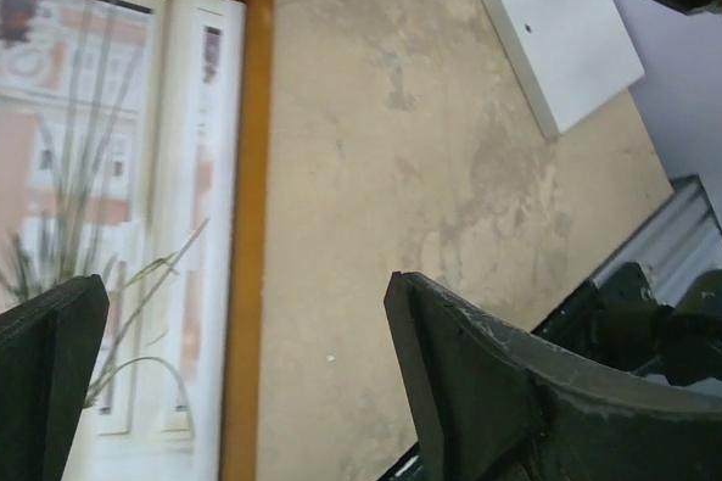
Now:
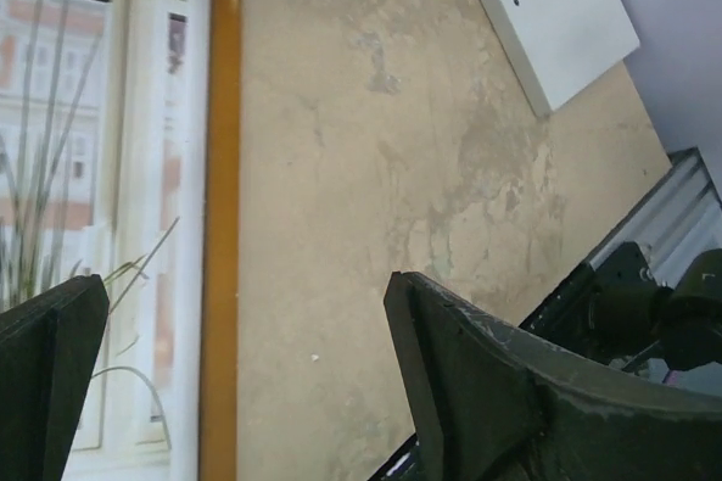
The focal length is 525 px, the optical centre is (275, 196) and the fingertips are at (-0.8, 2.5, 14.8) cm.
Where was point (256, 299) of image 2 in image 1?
[278, 299]
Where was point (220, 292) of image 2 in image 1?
[246, 291]
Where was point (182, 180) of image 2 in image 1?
[212, 183]
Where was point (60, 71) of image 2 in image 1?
[105, 76]
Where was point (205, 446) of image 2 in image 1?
[227, 437]
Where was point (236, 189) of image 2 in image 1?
[263, 194]
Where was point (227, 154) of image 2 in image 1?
[255, 160]
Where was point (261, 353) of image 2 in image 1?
[281, 351]
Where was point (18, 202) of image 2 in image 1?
[62, 197]
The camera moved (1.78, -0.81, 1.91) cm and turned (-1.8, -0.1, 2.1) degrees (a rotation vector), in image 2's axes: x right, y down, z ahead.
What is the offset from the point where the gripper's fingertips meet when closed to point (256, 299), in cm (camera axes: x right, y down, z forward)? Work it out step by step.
In image 1: (278, 299)
Lens distortion: small
Without the rotation = (278, 299) rotated by (1.8, 0.1, -2.1) degrees = (282, 282)
Disparity in x = 282 - 256 = 26 px
Pixels from centre = 282 - 275 = 7 px
Depth = (focal length * move right - pixels from centre * move ahead) / disparity = (525 * 1.78 - 7 * 1.91) / 26 = (934.5 - 13.37) / 26 = 921.13 / 26 = 35.4 cm
Right of the camera = (x - centre x) * depth / focal length = (256 - 275) * 35.4 / 525 = -1.3 cm
Down from the camera = (y - centre y) * depth / focal length = (299 - 196) * 35.4 / 525 = 6.9 cm
From the fingertips = (right, down, depth) - fingertips = (-1.3, 6.9, 35.4) - (-0.8, 2.5, 14.8) = (-0.5, 4.4, 20.6) cm
Between the fingers? no
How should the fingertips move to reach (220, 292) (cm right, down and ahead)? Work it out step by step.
In image 1: (246, 291)
Lens distortion: small
Without the rotation = (246, 291) rotated by (1.8, 0.1, -2.1) degrees = (250, 275)
Disparity in x = 250 - 220 = 30 px
Pixels from centre = 250 - 275 = -25 px
Depth = (focal length * move right - pixels from centre * move ahead) / disparity = (525 * 1.78 - (-25) * 1.91) / 30 = (934.5 - (-47.75)) / 30 = 982.25 / 30 = 32.7 cm
Right of the camera = (x - centre x) * depth / focal length = (220 - 275) * 32.7 / 525 = -3.4 cm
Down from the camera = (y - centre y) * depth / focal length = (292 - 196) * 32.7 / 525 = 6.0 cm
From the fingertips = (right, down, depth) - fingertips = (-3.4, 6.0, 32.7) - (-0.8, 2.5, 14.8) = (-2.6, 3.5, 17.9) cm
Between the fingers? no
